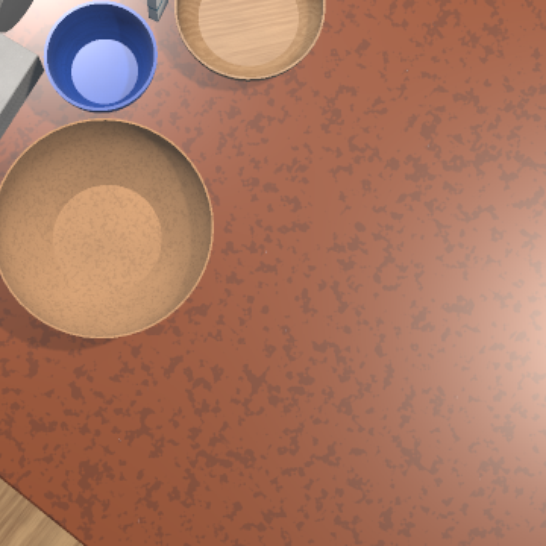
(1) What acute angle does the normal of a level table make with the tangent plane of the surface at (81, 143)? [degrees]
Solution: 35 deg
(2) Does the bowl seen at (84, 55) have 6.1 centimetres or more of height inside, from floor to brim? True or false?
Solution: false
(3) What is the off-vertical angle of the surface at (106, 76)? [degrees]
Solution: 90 deg
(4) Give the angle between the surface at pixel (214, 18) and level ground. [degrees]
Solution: 0 deg
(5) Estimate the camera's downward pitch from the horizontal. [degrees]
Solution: 82 deg
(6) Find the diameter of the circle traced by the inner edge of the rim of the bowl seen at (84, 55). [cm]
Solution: 7.9 centimetres
